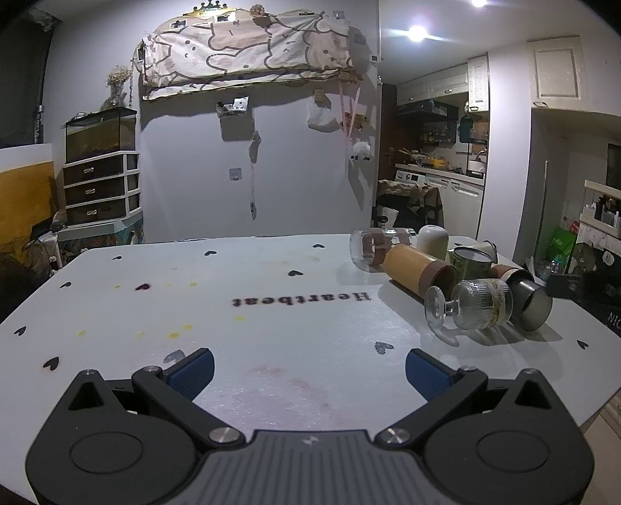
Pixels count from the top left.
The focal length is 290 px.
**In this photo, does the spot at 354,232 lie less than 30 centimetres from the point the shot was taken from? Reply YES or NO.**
NO

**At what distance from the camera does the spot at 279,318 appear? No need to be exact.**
39 centimetres

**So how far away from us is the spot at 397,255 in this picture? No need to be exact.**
47 centimetres

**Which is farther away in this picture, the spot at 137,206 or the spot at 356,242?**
the spot at 137,206

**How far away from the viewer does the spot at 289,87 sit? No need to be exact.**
103 centimetres

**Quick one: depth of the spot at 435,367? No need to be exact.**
11 centimetres

